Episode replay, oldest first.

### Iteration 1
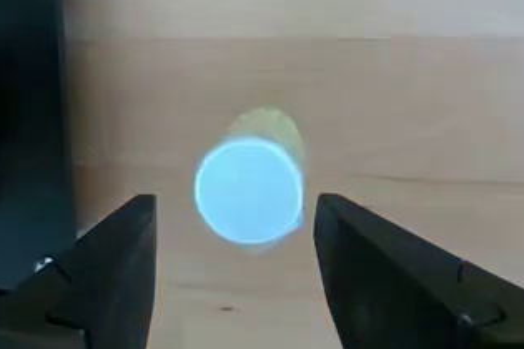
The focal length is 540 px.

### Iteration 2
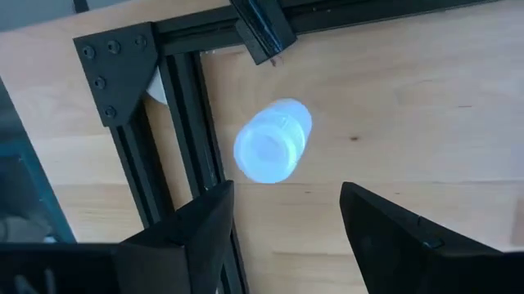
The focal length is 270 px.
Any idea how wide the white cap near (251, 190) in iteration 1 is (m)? 0.026 metres
